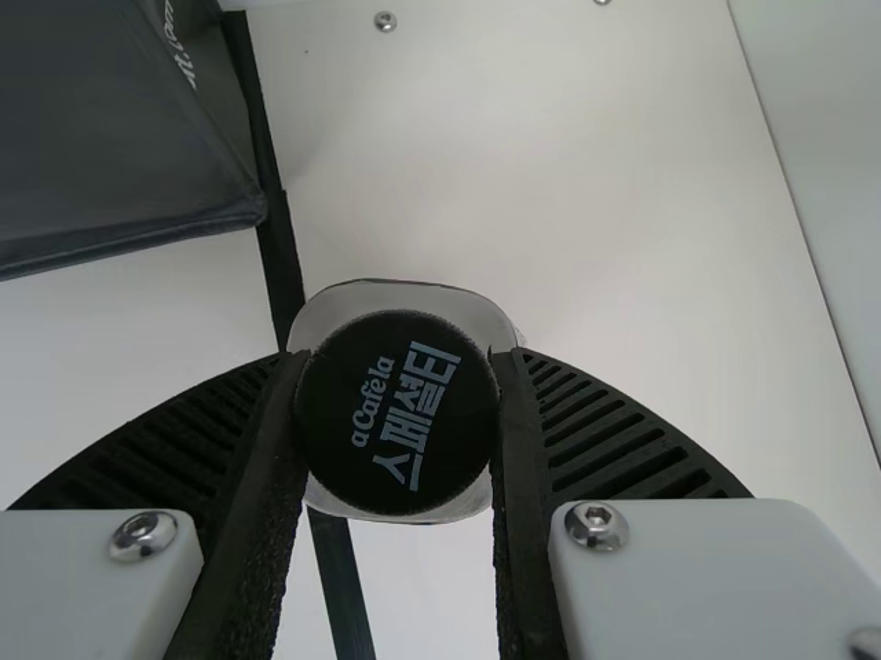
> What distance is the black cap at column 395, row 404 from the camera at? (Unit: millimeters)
~95 millimeters.
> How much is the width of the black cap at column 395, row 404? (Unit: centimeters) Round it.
~4 centimeters.
